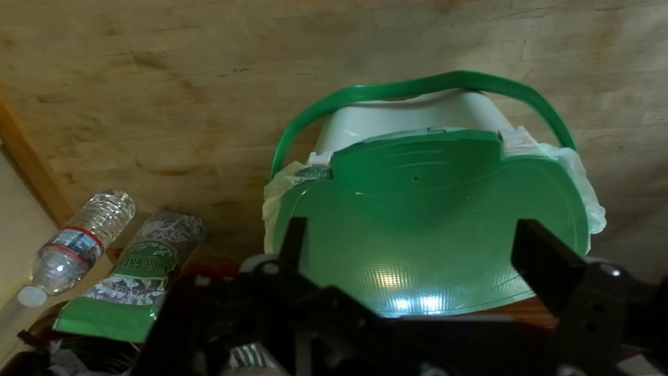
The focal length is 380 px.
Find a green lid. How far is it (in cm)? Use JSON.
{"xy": [431, 224], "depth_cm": 29.2}
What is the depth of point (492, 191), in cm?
27.3
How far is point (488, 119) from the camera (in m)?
0.329
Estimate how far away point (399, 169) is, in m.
0.270
